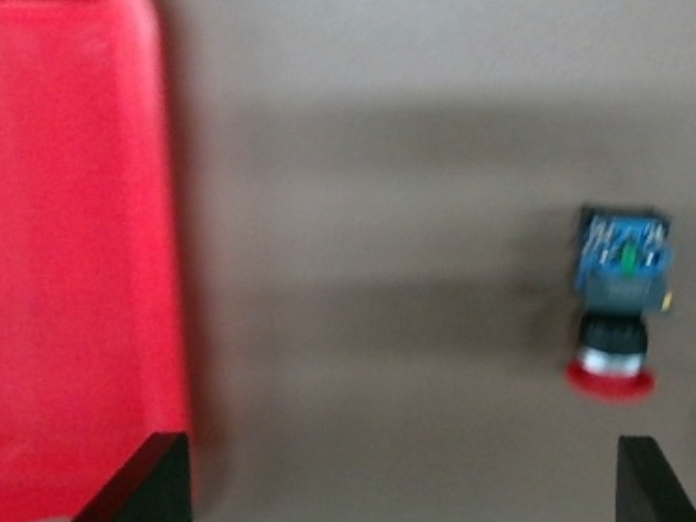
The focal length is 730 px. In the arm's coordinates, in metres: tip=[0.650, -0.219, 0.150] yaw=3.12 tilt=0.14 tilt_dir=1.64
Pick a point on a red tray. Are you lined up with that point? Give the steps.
Red tray: at (15, 328)
Spot straight below the gripper: (423, 239)
Offset right in the image ≈ -0.181 m
Offset up in the image ≈ -0.036 m
Image right, in the arm's axes = (cos(yaw), sin(yaw)) = (cos(3.12), sin(3.12)) = (-1.000, 0.022)
Image up, in the arm's axes = (-sin(yaw), cos(yaw)) = (-0.022, -1.000)
Move = offset right × image right + offset up × image up = -0.181 × (-1.000, 0.022) + (-0.036) × (-0.022, -1.000) = (0.182, 0.032) m
Target = tip + move = (0.650, -0.219) + (0.182, 0.032) = (0.832, -0.187) m
Length of the move = √(0.182² + 0.032²) = 0.185 m
Lined up (within 0.02 m)? 0.185 ≥ 0.02, so no
